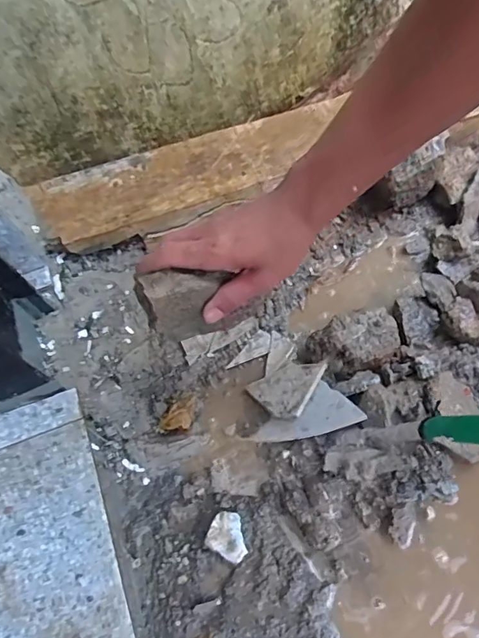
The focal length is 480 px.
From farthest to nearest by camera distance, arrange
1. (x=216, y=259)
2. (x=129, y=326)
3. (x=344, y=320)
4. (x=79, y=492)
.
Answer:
1. (x=129, y=326)
2. (x=344, y=320)
3. (x=79, y=492)
4. (x=216, y=259)

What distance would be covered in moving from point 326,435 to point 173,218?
1.217 ft

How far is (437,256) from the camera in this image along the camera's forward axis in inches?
26.18

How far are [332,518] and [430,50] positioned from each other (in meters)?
0.450

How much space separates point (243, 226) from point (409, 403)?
31.1 centimetres

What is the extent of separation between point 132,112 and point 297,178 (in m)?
0.468

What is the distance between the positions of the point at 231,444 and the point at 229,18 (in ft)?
1.916

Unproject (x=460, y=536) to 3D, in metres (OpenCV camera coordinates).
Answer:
(0.249, 0.246, 0.482)

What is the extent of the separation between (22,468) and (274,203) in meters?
0.408

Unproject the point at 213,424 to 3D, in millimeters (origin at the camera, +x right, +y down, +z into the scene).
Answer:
(-30, 144, 616)

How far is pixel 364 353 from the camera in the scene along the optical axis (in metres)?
0.593

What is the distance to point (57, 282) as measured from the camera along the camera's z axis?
0.700 m

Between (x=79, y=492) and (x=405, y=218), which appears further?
(x=405, y=218)

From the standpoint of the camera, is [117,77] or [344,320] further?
[117,77]

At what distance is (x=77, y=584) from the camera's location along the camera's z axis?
18.62 inches

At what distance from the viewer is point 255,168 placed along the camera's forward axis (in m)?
0.719

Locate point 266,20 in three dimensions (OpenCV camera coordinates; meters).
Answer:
(0.045, -0.411, 0.742)

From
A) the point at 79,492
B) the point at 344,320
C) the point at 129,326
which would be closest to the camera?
the point at 79,492

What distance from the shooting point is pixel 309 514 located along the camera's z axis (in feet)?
1.660

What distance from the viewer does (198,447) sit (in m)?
0.600

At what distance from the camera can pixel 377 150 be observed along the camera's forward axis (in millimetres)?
391

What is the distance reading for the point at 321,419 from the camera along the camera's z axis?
0.572 meters

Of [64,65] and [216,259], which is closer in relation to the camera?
[216,259]
